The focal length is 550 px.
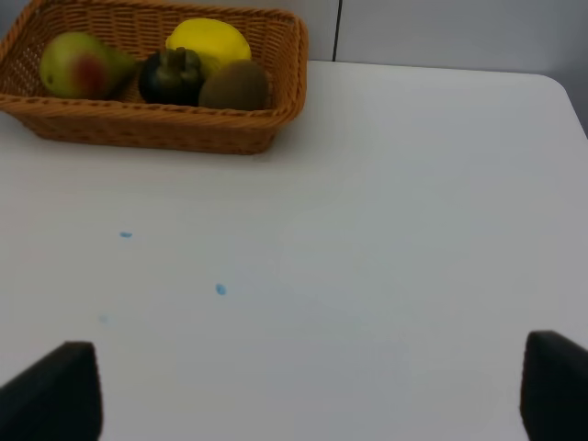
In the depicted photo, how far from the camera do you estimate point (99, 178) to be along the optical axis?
55.8cm

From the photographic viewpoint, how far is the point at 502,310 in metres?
0.470

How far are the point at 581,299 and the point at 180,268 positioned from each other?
34.8 cm

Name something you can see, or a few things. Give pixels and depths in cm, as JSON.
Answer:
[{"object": "orange basket", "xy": [166, 129], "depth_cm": 54.3}]

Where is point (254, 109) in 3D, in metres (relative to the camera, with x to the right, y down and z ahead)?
(-0.039, -0.119, 0.571)

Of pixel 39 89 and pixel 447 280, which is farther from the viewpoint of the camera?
pixel 39 89

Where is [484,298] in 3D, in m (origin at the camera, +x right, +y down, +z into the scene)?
(0.165, 0.062, 0.478)

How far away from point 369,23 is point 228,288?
0.390 meters

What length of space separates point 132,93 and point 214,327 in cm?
31.0

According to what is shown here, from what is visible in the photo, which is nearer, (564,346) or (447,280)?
(564,346)

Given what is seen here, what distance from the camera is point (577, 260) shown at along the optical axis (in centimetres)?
51.3

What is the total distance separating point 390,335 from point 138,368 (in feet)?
0.648

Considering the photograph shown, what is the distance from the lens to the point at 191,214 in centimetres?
53.0

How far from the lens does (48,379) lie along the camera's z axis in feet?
0.323

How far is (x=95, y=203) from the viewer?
534 mm

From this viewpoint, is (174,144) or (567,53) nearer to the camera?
(174,144)

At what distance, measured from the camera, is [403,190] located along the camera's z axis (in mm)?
567

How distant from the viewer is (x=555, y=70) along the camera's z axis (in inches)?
28.24
